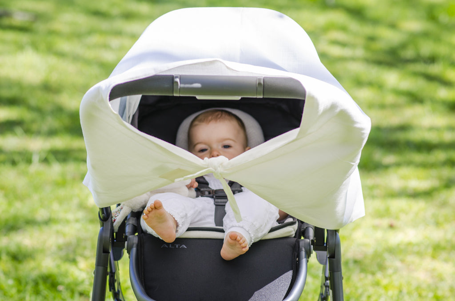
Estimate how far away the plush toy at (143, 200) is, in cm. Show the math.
Edges: (112, 219), (197, 183)
Real size: about 15.7 cm
Size in the image = sqrt((197 - 112)^2 + (219 - 183)^2) = 92 px
Focal length: about 1820 px
Depth = focal length * real size / size in the image = 1820 * 15.7 / 92 = 310.6 cm
